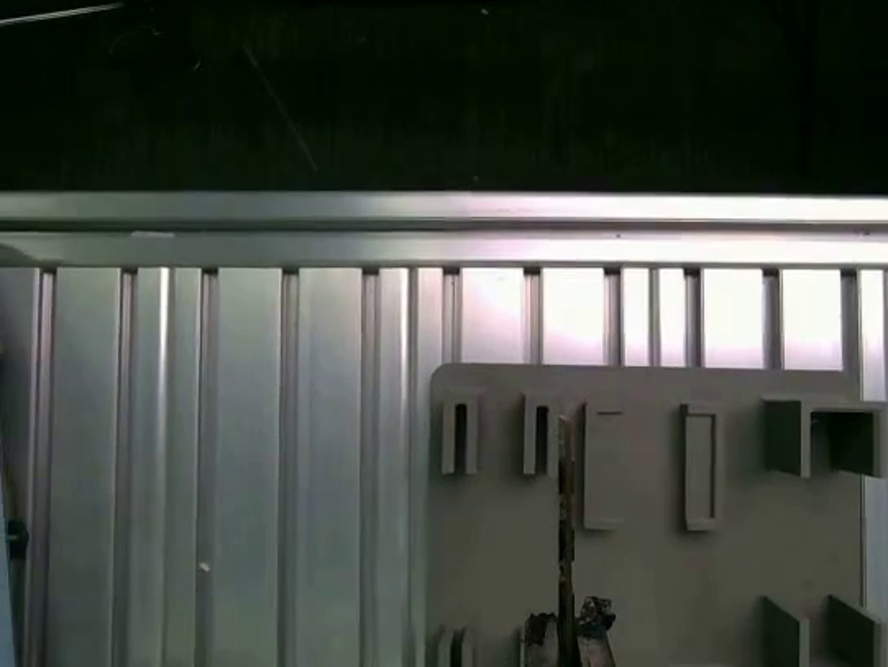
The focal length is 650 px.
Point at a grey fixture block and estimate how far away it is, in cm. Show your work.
Pixel: (836, 664)
Edges: (764, 649), (884, 646)
Size in pixels = sqrt((884 - 764)^2 + (649 - 646)^2) = 120 px
True size: about 5.1 cm
Depth = focal length * true size / size in pixels = 650 * 5.1 / 120 = 27.6 cm
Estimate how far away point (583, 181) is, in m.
1.144
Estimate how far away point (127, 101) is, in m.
1.147
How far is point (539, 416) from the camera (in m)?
0.300
